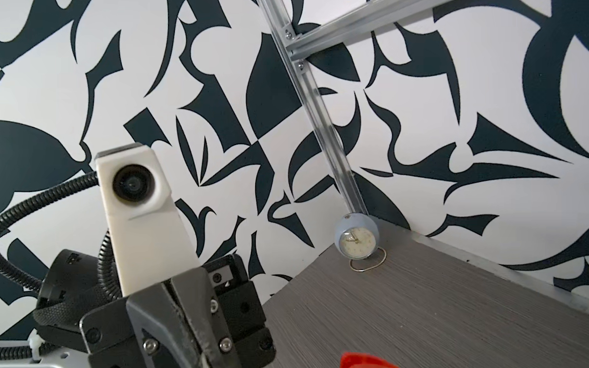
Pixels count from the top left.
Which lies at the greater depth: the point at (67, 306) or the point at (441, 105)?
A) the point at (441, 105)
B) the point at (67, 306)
A
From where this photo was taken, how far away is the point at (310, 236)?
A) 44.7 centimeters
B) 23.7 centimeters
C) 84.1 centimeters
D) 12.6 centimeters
C
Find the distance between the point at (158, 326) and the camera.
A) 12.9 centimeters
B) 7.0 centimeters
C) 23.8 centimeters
A
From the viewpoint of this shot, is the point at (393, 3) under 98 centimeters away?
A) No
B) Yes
B
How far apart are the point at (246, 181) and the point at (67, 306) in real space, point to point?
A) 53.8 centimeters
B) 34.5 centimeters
A
